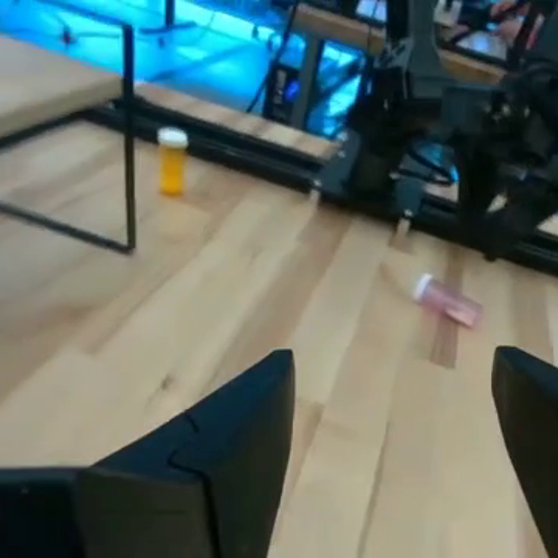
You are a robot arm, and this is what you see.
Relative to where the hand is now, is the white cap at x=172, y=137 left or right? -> Left.
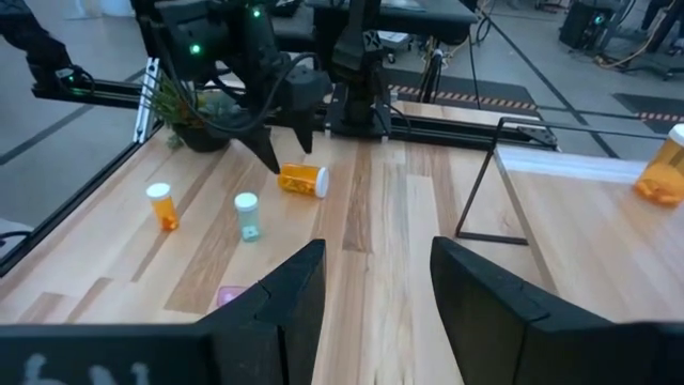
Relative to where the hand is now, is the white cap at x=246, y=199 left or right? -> Left.
